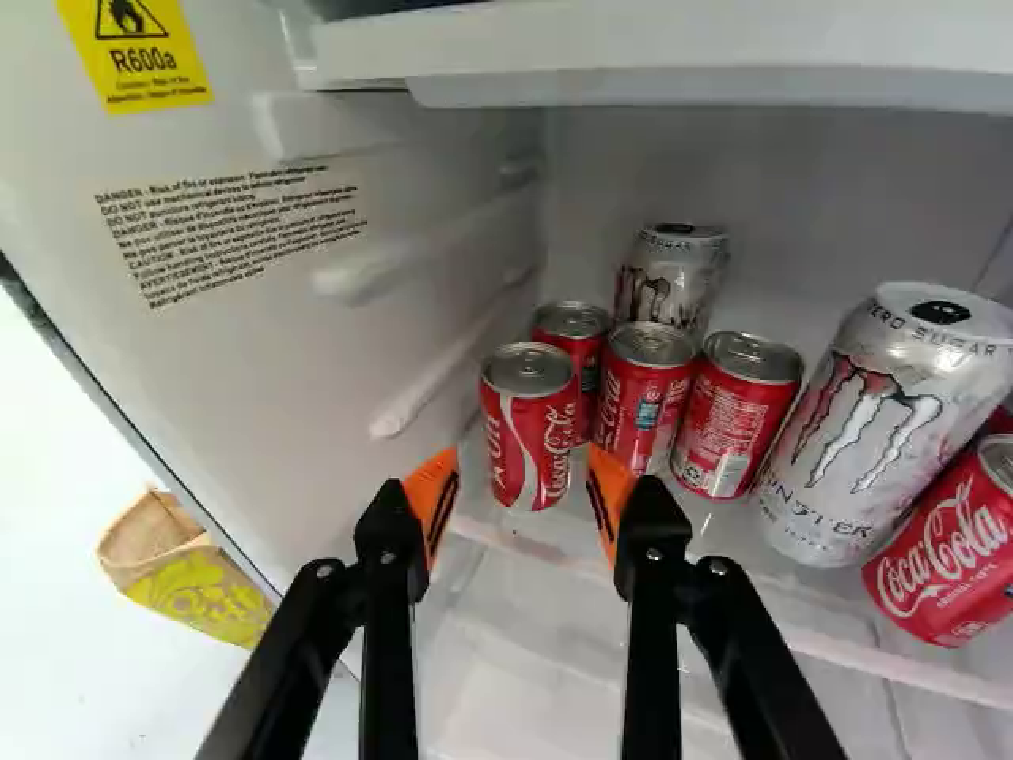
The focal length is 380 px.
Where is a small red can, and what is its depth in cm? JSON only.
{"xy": [534, 428], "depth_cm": 20.8}
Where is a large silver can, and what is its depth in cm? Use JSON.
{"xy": [882, 428], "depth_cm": 16.1}
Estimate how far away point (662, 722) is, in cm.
8.1
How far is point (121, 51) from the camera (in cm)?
8.4
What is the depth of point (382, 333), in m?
0.197
